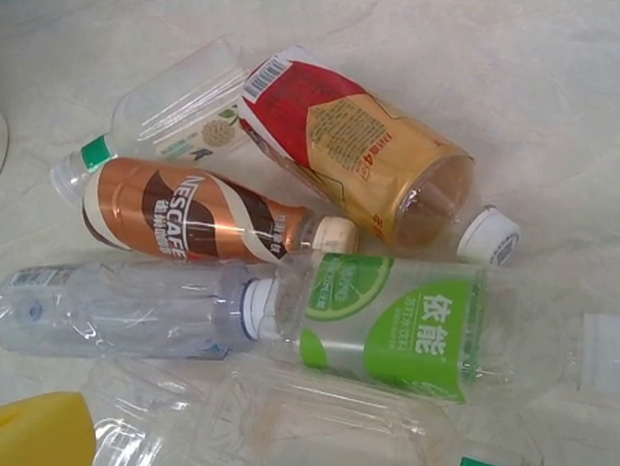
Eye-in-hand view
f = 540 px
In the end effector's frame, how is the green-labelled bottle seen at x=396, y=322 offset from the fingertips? The fingertips will meet the green-labelled bottle seen at x=396, y=322 after a gripper-frame move of 1.8 cm right, 7.1 cm down and 11.9 cm forward.
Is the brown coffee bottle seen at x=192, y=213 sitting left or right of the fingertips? For the brown coffee bottle seen at x=192, y=213, it's left.
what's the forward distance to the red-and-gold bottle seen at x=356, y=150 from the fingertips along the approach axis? The red-and-gold bottle seen at x=356, y=150 is 19.5 cm ahead.
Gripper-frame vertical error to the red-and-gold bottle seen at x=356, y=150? The up/down offset of the red-and-gold bottle seen at x=356, y=150 from the tool axis, in the end effector's frame, is 2.0 cm down.
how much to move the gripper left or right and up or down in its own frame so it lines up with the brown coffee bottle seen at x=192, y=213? Aligning the claw with the brown coffee bottle seen at x=192, y=213 in the end effector's frame takes 9.1 cm left and 6.0 cm down.
